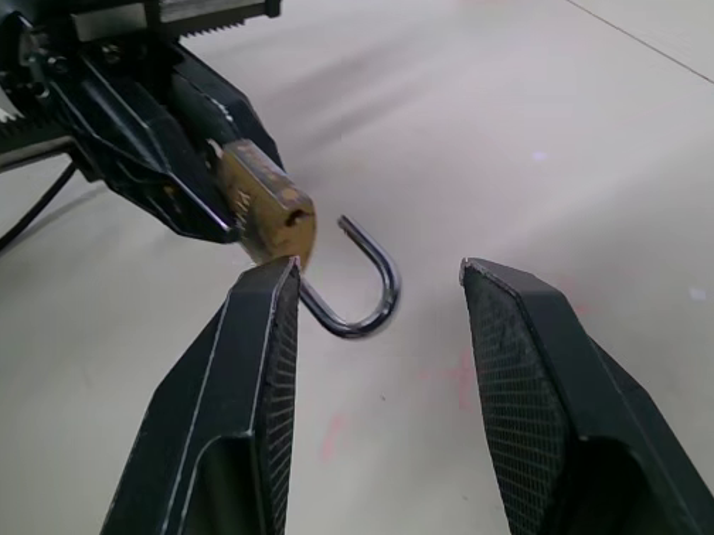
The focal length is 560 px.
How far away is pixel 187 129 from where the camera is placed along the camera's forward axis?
143 millimetres

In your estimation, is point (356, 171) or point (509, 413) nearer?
point (509, 413)

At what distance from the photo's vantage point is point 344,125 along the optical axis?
0.294 m

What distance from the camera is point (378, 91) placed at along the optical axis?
1.005ft

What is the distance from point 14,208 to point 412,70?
23.8cm

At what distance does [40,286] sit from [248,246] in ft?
0.674

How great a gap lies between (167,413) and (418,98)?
0.265 metres

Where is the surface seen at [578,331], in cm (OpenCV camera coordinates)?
(2.8, 0.8, 7.1)

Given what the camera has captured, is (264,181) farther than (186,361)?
Yes

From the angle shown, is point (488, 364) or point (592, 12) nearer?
point (488, 364)

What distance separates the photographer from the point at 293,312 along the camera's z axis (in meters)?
0.090

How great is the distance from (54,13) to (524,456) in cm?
14.1

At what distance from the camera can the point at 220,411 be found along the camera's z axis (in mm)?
61

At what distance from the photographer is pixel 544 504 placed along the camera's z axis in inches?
2.58

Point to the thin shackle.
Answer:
(391, 288)

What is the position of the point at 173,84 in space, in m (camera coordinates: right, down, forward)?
(-0.049, -0.049, 0.146)

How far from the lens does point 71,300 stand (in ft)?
0.866

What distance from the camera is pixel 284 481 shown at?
75mm
